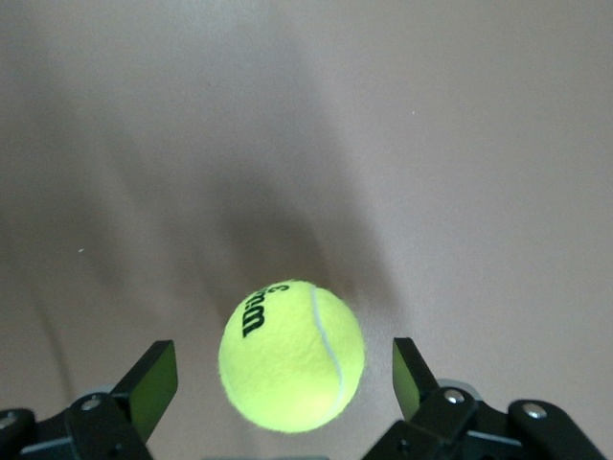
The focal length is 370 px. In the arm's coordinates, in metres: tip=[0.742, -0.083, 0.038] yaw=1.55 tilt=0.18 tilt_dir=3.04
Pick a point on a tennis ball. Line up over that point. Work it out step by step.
Tennis ball: at (292, 342)
Where the gripper would land: (284, 366)
Gap right in the image ≈ 0.005 m
Gap up in the image ≈ 0.014 m
Image right, in the arm's axes = (cos(yaw), sin(yaw)) = (cos(1.55), sin(1.55)) = (0.021, 1.000)
Image up, in the arm's axes = (-sin(yaw), cos(yaw)) = (-1.000, 0.021)
Move = gap right × image right + gap up × image up = 0.005 × (0.021, 1.000) + 0.014 × (-1.000, 0.021) = (-0.014, 0.005) m
Target = tip + move = (0.742, -0.083) + (-0.014, 0.005) = (0.728, -0.078) m
Length of the move = √((-0.014)² + 0.005²) = 0.015 m
Already lined up (within 0.02 m)? 0.015 < 0.02, so yes
